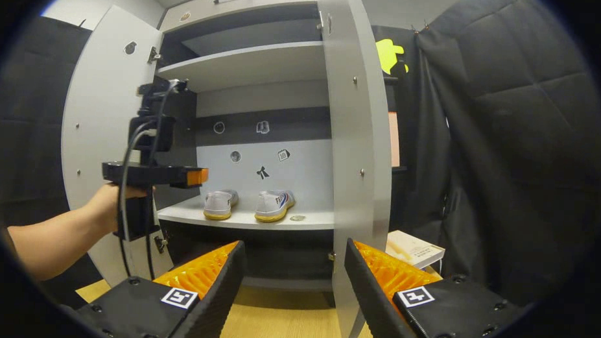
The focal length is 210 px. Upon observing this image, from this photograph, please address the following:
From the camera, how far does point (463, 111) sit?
2.158 feet

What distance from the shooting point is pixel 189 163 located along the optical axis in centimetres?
63.5

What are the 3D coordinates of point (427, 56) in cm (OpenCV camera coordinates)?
(69.9, -67.3, 80.2)

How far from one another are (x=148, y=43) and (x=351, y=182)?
60.0 centimetres

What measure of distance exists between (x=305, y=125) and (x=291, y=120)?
0.051 metres

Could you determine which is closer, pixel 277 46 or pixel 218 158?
pixel 277 46

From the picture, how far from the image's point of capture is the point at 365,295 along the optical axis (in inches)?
3.61

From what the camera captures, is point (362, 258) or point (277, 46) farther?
point (277, 46)

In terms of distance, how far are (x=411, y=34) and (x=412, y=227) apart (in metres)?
1.255

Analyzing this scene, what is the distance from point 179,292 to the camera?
0.065 meters

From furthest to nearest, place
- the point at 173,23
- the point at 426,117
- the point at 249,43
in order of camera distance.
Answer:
the point at 426,117
the point at 249,43
the point at 173,23

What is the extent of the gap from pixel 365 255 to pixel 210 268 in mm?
98

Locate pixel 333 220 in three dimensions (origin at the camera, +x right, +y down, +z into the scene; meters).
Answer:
(0.072, 0.127, 0.434)

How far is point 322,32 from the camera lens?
0.366m

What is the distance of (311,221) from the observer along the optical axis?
0.436 m

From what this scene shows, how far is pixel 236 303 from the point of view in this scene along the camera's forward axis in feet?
1.518

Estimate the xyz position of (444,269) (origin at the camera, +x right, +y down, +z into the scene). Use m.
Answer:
(0.763, 0.620, 0.771)

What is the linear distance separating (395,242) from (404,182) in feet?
1.183

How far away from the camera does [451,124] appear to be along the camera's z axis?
2.513 feet

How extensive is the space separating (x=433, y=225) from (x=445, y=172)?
1.035 feet

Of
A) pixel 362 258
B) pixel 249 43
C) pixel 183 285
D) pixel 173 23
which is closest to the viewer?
pixel 183 285

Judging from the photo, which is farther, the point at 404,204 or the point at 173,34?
the point at 404,204

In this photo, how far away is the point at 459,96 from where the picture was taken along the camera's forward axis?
0.663m
